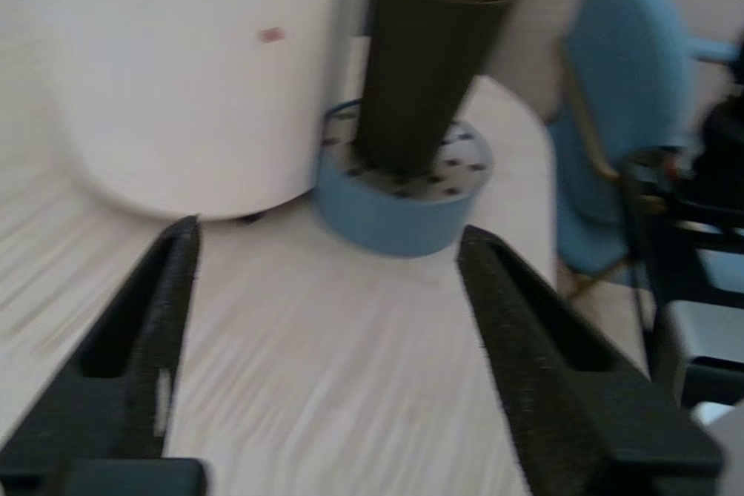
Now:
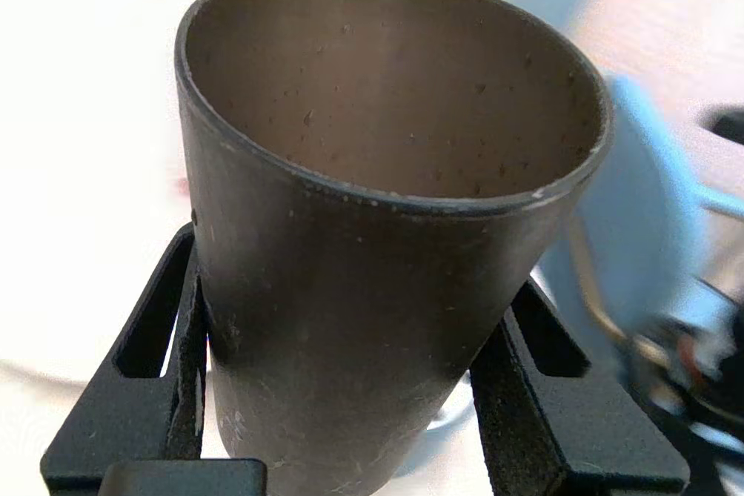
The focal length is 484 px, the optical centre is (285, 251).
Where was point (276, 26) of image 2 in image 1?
out of view
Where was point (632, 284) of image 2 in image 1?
[630, 133]
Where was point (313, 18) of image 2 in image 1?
out of view
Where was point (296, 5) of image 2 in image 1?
out of view
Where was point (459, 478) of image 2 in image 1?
hidden
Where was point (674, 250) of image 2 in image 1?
[665, 92]
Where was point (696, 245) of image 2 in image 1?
[685, 83]
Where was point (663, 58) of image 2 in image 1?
out of view
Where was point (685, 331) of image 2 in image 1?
[668, 150]
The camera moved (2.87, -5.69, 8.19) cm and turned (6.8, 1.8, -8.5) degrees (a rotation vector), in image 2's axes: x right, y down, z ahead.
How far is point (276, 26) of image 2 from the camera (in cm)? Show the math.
In image 1: out of view, so can't triangulate
Depth ≈ 13.5 cm
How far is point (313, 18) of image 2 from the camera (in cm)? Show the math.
In image 1: out of view, so can't triangulate
Depth ≈ 14.0 cm
